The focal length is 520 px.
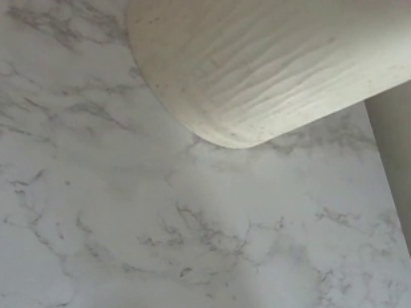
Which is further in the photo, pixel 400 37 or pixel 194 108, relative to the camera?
pixel 194 108

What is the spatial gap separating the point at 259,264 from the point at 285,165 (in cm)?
13.9

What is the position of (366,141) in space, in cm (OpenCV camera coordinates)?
(24.0, -1.9, 76.4)

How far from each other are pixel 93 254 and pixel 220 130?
17.9 cm

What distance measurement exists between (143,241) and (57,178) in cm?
8.7

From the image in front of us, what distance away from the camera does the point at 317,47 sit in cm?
39.6

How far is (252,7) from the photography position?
1.315 feet

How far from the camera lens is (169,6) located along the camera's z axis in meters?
0.46

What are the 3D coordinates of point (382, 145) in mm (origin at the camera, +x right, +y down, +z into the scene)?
(289, -14, 835)

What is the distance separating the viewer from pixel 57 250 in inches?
15.13

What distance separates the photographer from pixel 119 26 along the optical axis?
0.51m

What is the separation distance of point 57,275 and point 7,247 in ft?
0.13

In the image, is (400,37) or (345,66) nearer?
(400,37)

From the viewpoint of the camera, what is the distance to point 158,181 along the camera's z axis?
1.548 ft

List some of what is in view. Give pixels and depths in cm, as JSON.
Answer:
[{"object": "bin", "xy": [303, 16], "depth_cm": 38.2}]

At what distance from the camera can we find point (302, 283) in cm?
54.9

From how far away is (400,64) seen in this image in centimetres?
39.9

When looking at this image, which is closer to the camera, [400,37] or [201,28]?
[400,37]
